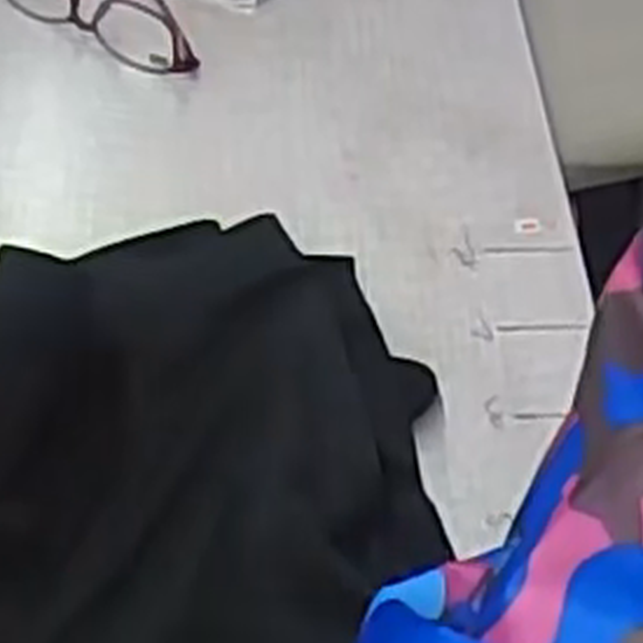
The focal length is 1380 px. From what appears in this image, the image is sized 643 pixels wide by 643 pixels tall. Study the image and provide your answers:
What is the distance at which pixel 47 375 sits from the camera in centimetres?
49.1

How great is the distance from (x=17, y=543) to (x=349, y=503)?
12.6 centimetres

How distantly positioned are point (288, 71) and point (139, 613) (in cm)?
37.3

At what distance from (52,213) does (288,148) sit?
0.13m

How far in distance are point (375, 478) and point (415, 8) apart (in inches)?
14.67

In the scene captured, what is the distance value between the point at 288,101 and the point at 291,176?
0.06 m

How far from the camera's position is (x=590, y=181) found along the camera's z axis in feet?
3.30

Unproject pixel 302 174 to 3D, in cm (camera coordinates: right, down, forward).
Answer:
(-1.0, -7.5, 70.3)

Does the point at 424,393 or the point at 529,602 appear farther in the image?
the point at 424,393

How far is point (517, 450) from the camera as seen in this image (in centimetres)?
59.0

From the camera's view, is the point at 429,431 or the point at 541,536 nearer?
the point at 541,536

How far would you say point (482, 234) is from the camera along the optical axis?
26.70 inches

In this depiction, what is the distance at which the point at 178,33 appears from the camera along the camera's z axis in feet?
2.46

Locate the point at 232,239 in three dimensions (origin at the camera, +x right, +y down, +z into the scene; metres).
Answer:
(-0.038, -0.035, 0.585)

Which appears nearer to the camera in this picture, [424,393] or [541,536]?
[541,536]

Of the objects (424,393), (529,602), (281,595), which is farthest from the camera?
(424,393)

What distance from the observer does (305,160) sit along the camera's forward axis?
2.332 ft

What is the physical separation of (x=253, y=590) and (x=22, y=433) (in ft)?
0.33

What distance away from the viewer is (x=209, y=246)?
59.0cm

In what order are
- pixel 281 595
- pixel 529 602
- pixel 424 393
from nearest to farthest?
pixel 529 602, pixel 281 595, pixel 424 393

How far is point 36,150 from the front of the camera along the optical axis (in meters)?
0.70

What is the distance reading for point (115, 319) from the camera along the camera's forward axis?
52.2 cm

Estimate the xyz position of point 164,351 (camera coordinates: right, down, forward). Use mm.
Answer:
(-60, 12, 526)
